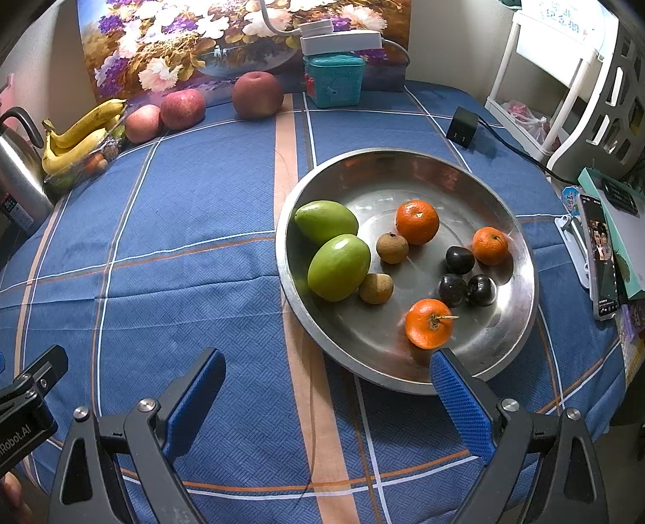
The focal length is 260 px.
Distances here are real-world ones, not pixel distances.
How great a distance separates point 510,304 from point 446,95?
0.46 meters

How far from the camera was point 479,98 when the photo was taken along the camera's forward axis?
1.535 feet

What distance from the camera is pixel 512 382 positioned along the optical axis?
0.16 metres

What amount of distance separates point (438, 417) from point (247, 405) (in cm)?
14.0

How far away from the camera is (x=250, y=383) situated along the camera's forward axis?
0.552 ft

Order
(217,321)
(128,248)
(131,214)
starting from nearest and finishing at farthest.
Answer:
(217,321) < (128,248) < (131,214)

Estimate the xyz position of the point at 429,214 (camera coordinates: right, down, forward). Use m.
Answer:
(0.089, -0.040, 0.202)

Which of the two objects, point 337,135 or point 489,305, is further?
point 337,135

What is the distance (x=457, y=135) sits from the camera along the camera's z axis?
0.31 metres

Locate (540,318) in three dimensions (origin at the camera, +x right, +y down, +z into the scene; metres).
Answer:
(0.218, 0.052, 0.188)

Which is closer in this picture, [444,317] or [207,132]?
[444,317]

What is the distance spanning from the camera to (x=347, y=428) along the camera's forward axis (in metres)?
0.15

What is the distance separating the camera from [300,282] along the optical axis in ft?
0.61

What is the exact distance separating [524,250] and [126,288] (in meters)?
0.39

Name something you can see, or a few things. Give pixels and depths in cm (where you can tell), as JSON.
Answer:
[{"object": "steel bowl", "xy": [412, 168], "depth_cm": 25.4}, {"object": "phone", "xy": [601, 258]}, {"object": "teal box", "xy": [333, 81], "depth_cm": 31.3}]

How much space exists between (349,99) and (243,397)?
0.41 metres

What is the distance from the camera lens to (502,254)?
0.642 feet

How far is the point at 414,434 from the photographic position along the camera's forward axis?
147mm
